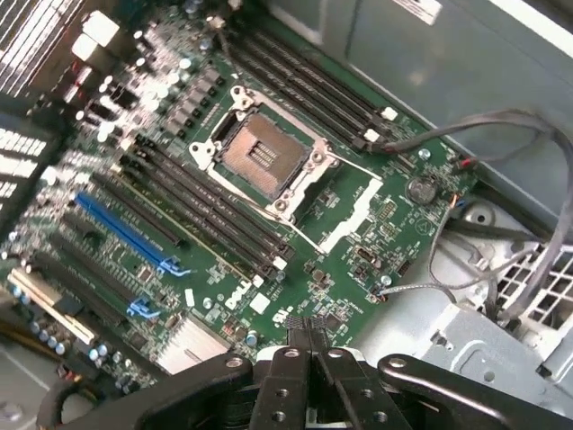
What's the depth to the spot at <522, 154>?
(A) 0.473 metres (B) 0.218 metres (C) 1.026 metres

B

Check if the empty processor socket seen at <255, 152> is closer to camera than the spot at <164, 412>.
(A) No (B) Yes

A

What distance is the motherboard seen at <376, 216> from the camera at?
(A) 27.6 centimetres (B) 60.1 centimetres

A

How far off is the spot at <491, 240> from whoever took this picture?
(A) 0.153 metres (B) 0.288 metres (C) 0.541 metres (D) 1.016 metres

B

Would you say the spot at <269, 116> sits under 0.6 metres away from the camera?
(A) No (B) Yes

B

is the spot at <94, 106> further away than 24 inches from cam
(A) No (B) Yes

A

